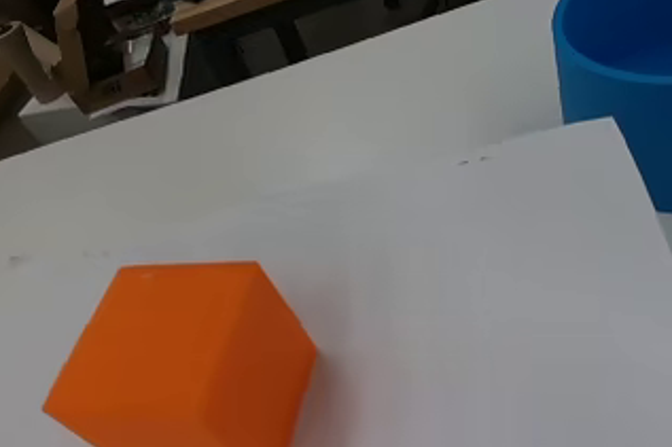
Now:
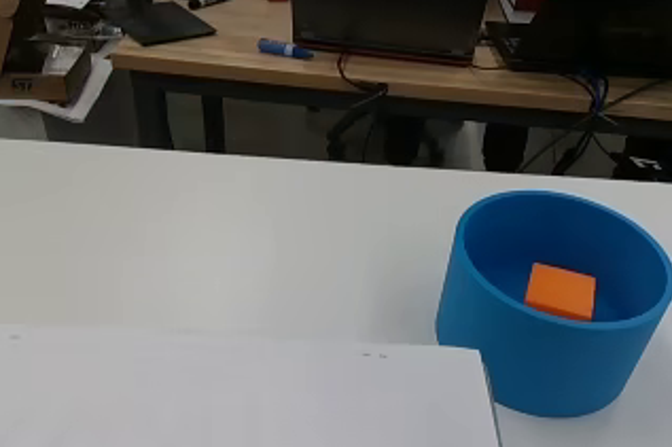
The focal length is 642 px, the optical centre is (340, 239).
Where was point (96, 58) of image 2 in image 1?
[169, 39]
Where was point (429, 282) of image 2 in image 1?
[547, 107]
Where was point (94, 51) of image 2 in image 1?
[164, 33]
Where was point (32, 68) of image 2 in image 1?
[115, 70]
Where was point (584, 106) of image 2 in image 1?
out of view
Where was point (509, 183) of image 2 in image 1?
out of view
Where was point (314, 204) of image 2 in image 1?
[395, 76]
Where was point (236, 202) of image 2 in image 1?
[313, 105]
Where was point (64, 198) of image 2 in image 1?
[153, 163]
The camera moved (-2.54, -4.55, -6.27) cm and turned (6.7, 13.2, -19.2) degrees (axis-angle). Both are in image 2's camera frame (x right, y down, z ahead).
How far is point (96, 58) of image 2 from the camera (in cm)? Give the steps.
Match in image 1: (169, 39)
Lens distortion: small
Corrected for the turn = (169, 39) rotated by (-6.7, -13.2, 19.2) degrees = (79, 34)
Parallax in y = 34 − 58 = -24 px
Pixels from centre = 34 − 239 = -205 px
Depth = (focal length × move down − pixels from centre × move ahead) ÷ parallax = (642 × (-4.55) − (-205) × (-6.27)) ÷ (-24) = (-2921.1 − 1285.35) ÷ (-24) = -4206.45 ÷ (-24) = 175.3 cm
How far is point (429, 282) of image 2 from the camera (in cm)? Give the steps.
Match in image 1: (547, 107)
Lens distortion: small
Corrected for the turn = (547, 107) rotated by (-6.7, -13.2, 19.2) degrees = (411, 234)
Parallax in y = 234 − 282 = -48 px
Pixels from centre = 234 − 239 = -5 px
Depth = (focal length × move down − pixels from centre × move ahead) ÷ parallax = (642 × (-4.55) − (-5) × (-6.27)) ÷ (-48) = (-2921.1 − 31.35) ÷ (-48) = -2952.45 ÷ (-48) = 61.5 cm
